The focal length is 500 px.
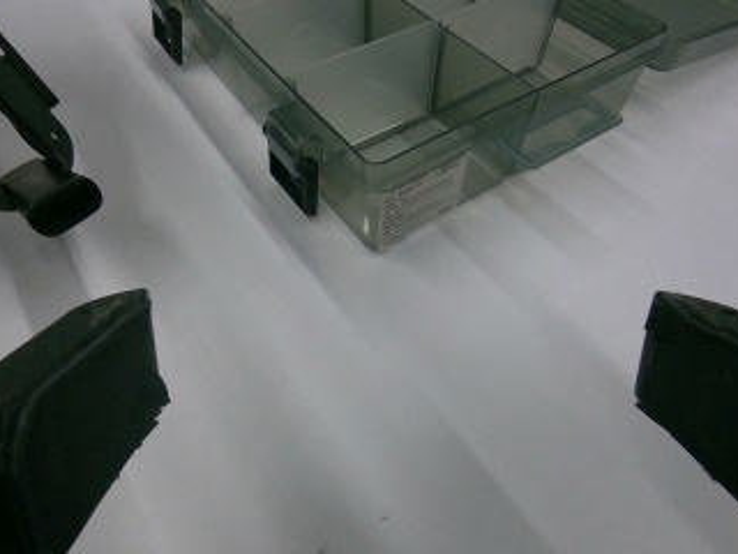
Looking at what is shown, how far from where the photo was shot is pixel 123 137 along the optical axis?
208 mm

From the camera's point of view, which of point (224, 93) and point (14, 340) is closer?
point (14, 340)

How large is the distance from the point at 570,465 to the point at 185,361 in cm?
11.3

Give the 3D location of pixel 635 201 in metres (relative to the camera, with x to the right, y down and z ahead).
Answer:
(0.098, -0.028, 0.188)

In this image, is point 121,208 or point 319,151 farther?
point 121,208

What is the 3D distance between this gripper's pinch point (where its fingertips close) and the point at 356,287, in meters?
0.054

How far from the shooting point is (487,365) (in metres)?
0.150

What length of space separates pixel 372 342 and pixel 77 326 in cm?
9.6

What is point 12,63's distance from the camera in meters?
0.145

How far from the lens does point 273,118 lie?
0.163 m

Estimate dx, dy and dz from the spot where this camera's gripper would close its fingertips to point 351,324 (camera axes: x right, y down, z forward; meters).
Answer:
(-0.011, 0.008, 0.045)

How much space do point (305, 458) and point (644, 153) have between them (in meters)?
0.175

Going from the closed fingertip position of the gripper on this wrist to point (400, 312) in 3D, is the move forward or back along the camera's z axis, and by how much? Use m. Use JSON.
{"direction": "forward", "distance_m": 0.047}

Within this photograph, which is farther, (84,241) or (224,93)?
(224,93)

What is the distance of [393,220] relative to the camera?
16.2cm

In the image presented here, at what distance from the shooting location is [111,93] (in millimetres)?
225

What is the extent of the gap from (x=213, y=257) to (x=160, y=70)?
120 millimetres

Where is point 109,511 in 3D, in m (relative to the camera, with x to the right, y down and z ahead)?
(-0.067, 0.060, 0.126)

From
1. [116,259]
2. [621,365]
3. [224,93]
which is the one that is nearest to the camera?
[621,365]

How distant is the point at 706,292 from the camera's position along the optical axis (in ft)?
0.540

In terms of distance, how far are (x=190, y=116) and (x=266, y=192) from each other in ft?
0.198

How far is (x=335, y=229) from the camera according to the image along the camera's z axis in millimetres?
179

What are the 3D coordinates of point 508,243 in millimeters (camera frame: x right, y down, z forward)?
(48, -12, 176)

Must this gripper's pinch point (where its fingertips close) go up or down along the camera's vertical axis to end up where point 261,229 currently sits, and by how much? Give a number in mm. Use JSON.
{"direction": "up", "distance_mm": 23}

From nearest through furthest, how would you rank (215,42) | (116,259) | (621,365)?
(621,365), (116,259), (215,42)

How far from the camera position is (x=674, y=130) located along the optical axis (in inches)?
8.29

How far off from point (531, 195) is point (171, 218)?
0.440ft
